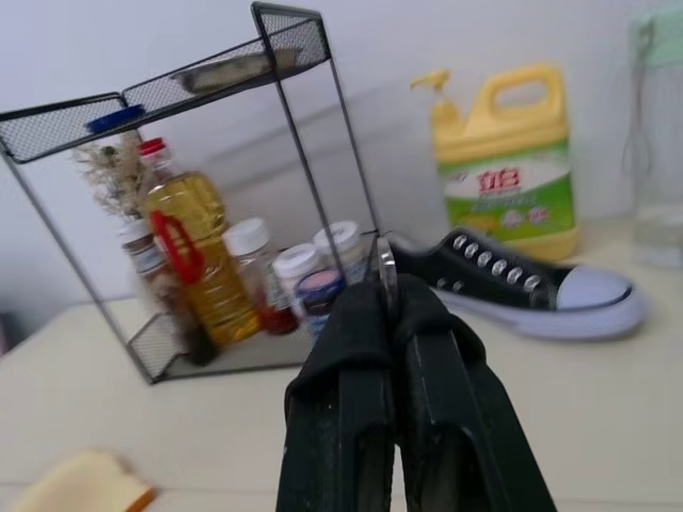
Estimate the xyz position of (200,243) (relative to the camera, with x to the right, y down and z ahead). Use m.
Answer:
(-0.174, -0.016, 0.526)

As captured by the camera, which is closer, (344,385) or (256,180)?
(344,385)

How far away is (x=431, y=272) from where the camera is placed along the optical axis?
494 mm

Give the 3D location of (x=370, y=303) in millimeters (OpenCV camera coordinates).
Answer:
(6, 9, 83)

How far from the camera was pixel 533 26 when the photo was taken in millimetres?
497

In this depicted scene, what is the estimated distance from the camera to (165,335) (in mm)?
550

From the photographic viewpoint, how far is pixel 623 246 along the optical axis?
50.7 cm

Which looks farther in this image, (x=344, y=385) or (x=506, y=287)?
(x=506, y=287)

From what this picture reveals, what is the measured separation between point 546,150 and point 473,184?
0.084 meters

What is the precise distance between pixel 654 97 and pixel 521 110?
121 mm

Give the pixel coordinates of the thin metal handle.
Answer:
(383, 268)

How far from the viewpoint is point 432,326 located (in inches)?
2.84

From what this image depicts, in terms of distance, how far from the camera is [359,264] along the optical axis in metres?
0.531

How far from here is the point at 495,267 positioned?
1.439ft

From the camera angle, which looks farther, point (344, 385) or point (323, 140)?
point (323, 140)

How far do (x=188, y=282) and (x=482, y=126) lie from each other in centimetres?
40.1

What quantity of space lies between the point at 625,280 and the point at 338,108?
40.6 centimetres

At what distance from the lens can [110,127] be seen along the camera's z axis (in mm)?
439
